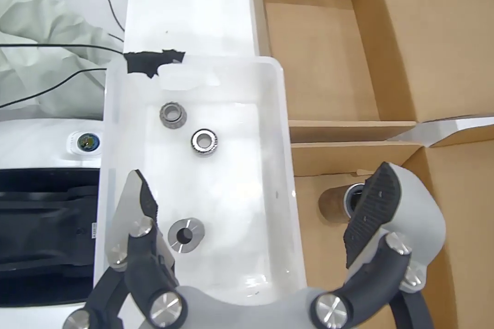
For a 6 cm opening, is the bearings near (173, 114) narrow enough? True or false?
true
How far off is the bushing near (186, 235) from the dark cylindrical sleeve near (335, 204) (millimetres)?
My estimate is 188 mm.
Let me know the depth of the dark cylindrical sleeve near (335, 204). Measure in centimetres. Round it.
28 cm from the camera.
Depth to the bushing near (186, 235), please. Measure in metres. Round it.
Estimated at 0.26 m.
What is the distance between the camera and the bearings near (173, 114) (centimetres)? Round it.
Estimated at 32 cm.
